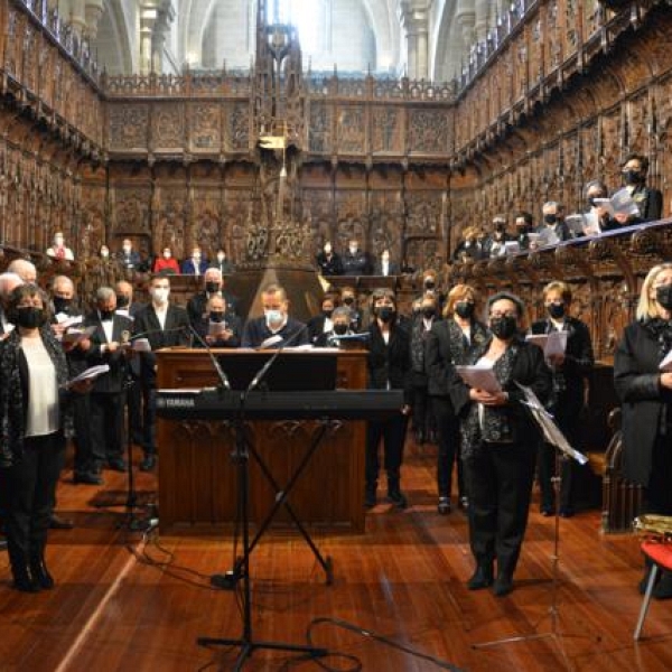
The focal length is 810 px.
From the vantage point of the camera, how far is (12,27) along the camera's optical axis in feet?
42.5

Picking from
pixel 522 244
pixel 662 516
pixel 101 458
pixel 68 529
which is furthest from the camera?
pixel 522 244

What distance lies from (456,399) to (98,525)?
2.69 m

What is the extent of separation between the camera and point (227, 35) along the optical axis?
3353cm

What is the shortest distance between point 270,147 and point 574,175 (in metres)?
6.68

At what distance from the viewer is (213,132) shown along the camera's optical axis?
61.3ft

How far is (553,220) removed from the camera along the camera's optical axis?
1002cm

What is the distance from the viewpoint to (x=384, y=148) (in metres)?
18.7

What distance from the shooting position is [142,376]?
7.61m

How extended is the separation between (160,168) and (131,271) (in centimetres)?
453

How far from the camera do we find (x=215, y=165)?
62.2ft

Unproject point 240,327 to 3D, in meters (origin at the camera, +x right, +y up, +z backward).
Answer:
(-0.90, 0.08, -7.63)

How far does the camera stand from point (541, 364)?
13.9 feet

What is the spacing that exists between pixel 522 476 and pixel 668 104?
6930 millimetres

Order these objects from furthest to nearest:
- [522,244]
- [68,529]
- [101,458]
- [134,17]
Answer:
[134,17] → [522,244] → [101,458] → [68,529]

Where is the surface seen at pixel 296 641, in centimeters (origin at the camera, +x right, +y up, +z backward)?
(-18, -136, -361)

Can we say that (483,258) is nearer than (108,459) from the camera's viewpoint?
No

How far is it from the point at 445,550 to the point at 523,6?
11485 mm

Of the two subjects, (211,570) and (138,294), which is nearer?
(211,570)

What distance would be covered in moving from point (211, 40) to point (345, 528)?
3190 cm

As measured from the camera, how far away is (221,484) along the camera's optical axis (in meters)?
5.20

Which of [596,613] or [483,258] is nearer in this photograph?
[596,613]

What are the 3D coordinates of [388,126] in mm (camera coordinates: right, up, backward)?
(1203, 4851, -18750)
